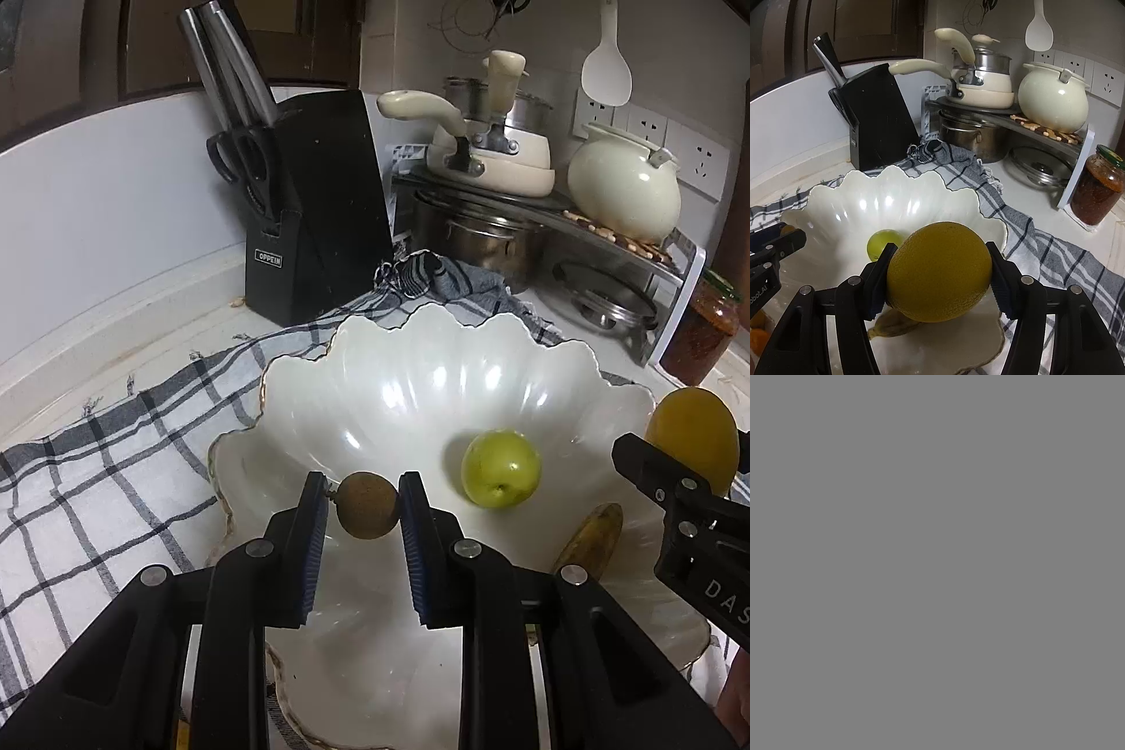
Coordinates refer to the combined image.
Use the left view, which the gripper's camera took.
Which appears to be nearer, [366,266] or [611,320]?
[366,266]

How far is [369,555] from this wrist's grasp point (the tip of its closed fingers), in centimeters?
7.5

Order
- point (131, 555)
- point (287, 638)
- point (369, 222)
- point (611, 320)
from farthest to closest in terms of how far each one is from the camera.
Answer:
1. point (611, 320)
2. point (369, 222)
3. point (131, 555)
4. point (287, 638)

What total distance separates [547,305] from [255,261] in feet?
1.217

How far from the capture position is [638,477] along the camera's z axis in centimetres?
11.5

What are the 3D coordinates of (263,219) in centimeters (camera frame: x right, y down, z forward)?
(-10.3, -14.7, 29.8)

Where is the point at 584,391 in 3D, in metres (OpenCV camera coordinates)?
(0.159, 0.011, 0.236)

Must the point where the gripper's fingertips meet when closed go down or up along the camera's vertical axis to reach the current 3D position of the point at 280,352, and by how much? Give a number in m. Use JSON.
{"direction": "up", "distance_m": 0.060}

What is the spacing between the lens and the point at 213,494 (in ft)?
0.668

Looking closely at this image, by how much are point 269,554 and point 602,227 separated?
45.1cm

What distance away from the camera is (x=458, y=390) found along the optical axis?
10.02 inches

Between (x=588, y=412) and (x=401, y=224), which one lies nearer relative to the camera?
(x=588, y=412)

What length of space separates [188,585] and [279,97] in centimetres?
43.5

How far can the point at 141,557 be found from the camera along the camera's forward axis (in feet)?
0.529

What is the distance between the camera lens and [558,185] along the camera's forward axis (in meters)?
0.437

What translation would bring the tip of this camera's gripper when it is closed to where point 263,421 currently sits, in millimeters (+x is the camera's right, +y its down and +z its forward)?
(-54, -17, 50)

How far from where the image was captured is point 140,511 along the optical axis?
0.185m

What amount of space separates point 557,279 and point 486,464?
1.091 feet

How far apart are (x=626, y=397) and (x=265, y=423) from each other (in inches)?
9.62

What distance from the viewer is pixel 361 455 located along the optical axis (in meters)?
0.224

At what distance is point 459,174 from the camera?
0.370 metres

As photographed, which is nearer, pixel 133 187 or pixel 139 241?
pixel 133 187

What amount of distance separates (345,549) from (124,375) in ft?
0.873

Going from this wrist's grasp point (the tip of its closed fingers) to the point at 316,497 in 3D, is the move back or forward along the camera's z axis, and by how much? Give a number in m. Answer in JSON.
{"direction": "back", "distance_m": 0.031}

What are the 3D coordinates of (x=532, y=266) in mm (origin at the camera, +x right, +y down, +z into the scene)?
(211, -146, 430)

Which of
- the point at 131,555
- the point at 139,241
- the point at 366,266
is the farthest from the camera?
the point at 366,266

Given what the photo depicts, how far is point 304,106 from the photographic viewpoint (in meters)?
0.228
